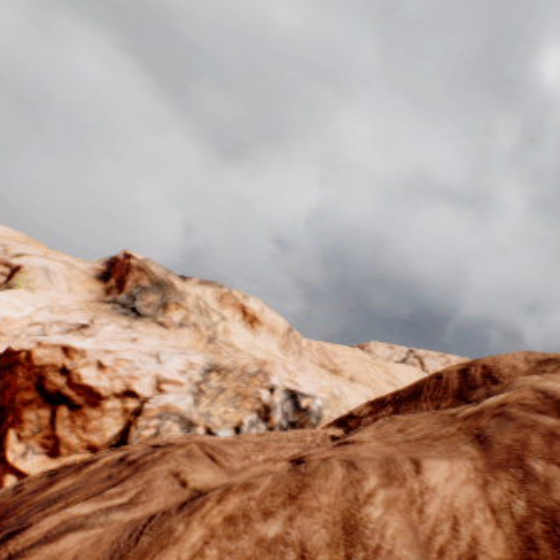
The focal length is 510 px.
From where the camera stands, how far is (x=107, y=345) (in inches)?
1019

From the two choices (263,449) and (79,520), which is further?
(263,449)

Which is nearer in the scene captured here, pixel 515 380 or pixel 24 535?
pixel 24 535

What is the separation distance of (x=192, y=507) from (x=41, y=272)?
33419mm

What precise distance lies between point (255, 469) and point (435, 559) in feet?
13.0

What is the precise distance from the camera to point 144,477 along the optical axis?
7.66 metres

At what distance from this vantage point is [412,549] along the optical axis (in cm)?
492

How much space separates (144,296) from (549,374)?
31.2 meters

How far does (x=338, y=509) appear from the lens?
5357 millimetres

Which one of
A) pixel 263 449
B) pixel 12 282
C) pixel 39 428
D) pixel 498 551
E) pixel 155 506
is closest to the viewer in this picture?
pixel 498 551

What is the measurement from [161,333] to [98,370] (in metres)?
9.94

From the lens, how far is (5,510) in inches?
388

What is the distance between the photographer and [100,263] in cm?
4306

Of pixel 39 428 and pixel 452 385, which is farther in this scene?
pixel 39 428

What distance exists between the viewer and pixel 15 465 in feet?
74.6

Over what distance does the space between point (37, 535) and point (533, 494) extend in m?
5.94

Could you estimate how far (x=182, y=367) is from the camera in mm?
27031

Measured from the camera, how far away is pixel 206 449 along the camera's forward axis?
8778mm

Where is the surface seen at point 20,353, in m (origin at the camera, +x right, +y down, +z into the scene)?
(-11.90, 3.57, 24.43)

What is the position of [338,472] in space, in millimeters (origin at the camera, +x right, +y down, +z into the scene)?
(720, 2349, 5977)

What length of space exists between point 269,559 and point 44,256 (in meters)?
37.3

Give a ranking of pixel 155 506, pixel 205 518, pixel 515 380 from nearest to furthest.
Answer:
pixel 205 518
pixel 155 506
pixel 515 380

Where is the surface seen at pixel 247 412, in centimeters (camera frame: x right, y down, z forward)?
(-157, 674, 2518)
